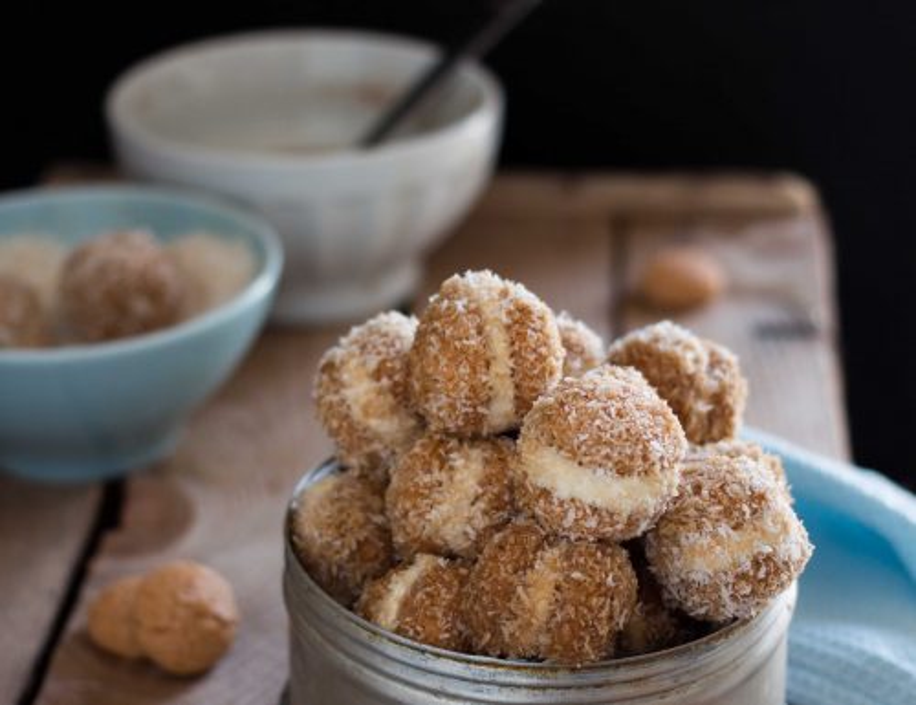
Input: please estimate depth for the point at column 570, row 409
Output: 464 millimetres
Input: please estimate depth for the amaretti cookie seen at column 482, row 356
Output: 481 millimetres
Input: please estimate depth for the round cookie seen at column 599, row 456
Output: 460 millimetres
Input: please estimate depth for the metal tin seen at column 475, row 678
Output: 456 millimetres
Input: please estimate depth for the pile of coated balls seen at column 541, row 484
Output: 462 millimetres
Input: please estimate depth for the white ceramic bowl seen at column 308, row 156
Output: 812 millimetres
